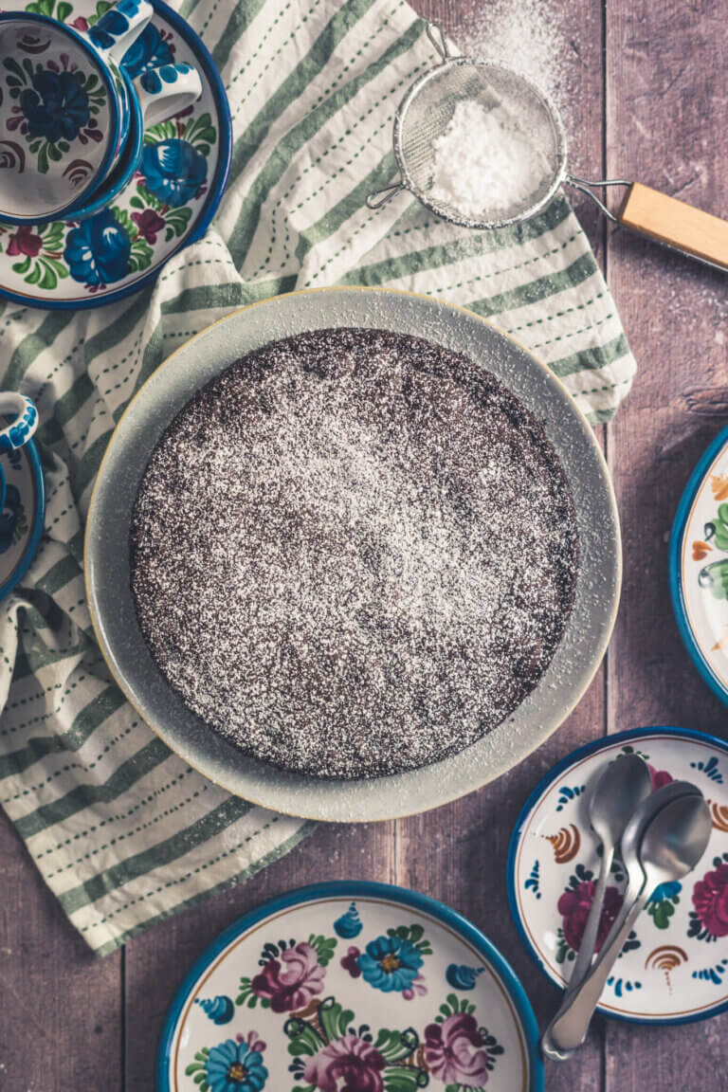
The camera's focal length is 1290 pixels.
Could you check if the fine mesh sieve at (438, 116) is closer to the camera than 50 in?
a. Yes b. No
a

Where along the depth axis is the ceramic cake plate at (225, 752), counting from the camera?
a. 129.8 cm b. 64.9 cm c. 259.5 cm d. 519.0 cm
b

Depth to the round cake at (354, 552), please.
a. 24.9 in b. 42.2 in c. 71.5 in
a

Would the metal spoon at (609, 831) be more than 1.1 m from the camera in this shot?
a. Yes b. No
b

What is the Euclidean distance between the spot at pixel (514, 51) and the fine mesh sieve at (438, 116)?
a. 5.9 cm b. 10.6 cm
a

